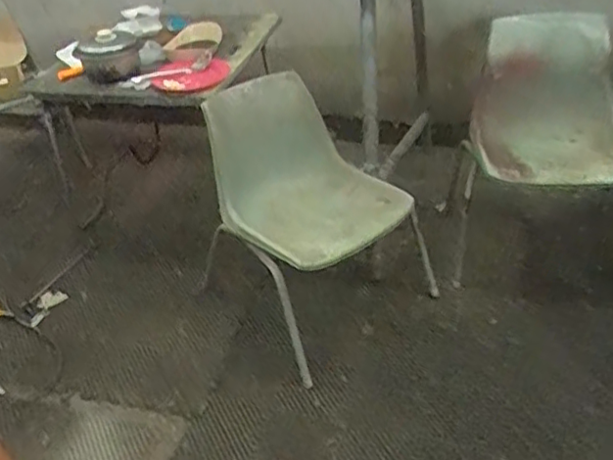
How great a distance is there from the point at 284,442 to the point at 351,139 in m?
1.118

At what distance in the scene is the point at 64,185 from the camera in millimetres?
2526

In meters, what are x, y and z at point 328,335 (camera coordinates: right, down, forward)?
(0.067, 0.320, 1.924)

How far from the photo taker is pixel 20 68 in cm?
241.1

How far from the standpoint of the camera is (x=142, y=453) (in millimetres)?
1628

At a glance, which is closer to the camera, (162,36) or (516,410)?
(516,410)

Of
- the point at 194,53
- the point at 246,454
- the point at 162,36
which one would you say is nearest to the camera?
the point at 246,454

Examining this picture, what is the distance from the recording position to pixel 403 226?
6.734ft

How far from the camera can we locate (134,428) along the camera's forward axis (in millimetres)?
1687

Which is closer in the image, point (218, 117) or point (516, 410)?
point (516, 410)

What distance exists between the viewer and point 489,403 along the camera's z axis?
67.29 inches

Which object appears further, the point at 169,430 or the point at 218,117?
the point at 218,117

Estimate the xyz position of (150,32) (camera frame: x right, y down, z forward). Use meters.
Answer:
(-0.542, -0.684, 2.197)

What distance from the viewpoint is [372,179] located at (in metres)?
1.877

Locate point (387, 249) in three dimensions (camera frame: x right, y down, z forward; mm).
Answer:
(267, 63, 2095)

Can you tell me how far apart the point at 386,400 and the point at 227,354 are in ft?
1.534

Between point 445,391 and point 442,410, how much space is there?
72mm

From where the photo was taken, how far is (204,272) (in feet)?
6.915

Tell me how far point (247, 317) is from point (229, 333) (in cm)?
7.2

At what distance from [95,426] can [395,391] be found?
820mm

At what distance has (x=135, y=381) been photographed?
181.1 centimetres

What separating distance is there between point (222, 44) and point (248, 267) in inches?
32.38

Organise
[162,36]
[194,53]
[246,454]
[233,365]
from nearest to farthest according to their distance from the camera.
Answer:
[246,454] → [233,365] → [194,53] → [162,36]
